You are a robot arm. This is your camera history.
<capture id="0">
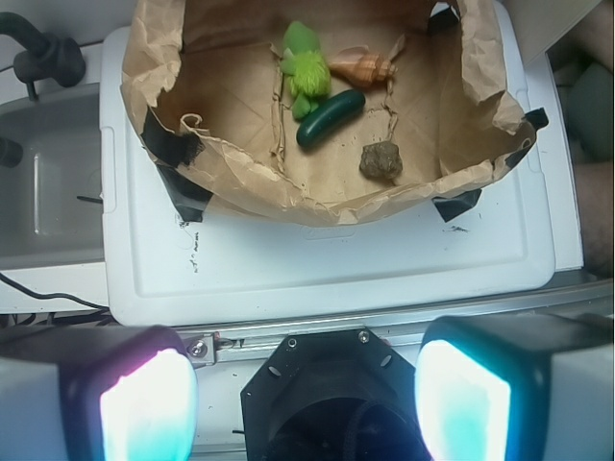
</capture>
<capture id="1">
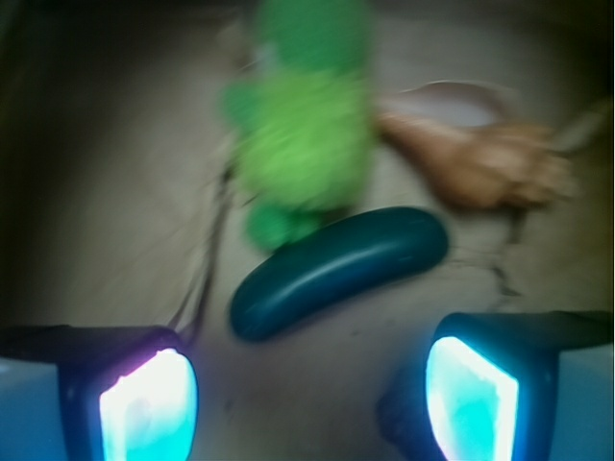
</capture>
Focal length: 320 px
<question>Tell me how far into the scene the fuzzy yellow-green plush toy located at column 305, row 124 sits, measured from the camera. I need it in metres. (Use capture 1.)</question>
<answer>approx. 0.080 m</answer>
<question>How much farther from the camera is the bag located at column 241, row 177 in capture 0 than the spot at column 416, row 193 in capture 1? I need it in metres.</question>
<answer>0.054 m</answer>
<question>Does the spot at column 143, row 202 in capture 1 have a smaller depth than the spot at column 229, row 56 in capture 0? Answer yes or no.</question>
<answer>yes</answer>
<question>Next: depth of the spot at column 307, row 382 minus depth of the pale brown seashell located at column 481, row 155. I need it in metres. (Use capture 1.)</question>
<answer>approx. 0.022 m</answer>
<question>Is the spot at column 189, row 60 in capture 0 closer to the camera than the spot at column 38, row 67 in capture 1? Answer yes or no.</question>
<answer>no</answer>
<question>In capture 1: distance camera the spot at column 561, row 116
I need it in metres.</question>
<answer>approx. 0.101 m</answer>
